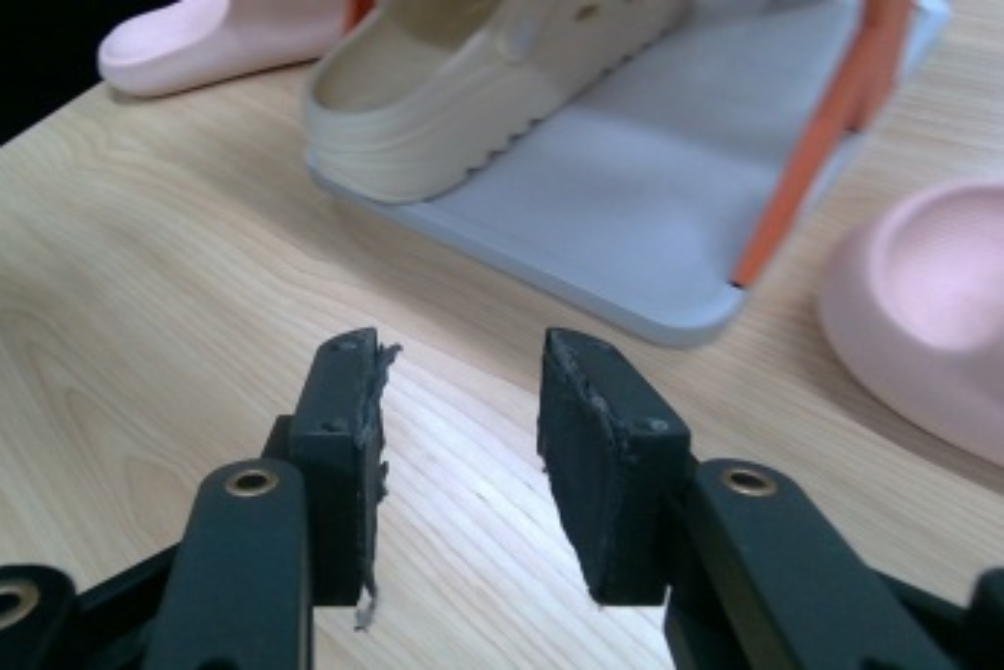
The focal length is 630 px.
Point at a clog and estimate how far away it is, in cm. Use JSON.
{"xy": [921, 297], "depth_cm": 20.0}
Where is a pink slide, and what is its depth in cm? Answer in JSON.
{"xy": [201, 42], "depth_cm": 42.5}
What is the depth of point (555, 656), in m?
0.191
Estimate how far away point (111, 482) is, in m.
0.264
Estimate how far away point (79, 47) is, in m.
0.517
